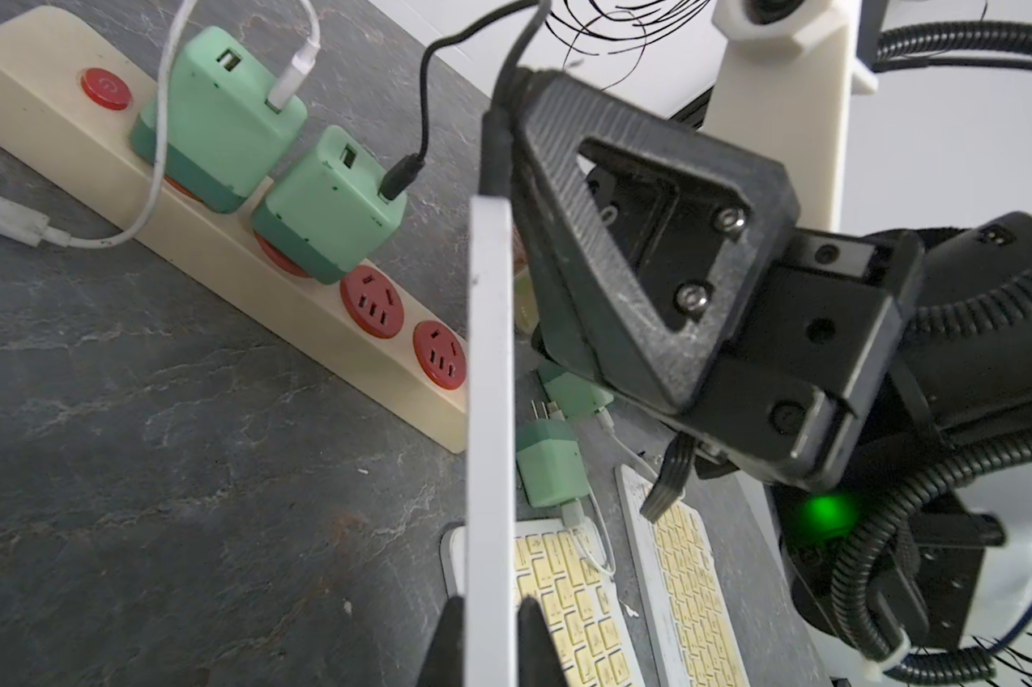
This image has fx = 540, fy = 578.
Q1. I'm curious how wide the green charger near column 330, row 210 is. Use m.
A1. 0.05 m

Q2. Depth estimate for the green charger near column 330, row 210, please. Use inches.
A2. 8 in

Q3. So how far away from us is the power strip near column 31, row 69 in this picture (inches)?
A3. 7 in

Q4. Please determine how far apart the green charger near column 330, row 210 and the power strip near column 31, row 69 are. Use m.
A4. 0.10 m

